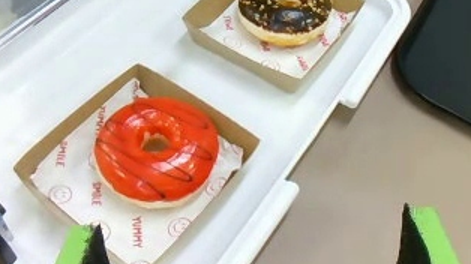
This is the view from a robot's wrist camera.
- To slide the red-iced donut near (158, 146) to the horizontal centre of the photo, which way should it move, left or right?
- Right
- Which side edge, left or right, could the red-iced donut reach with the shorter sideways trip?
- Left
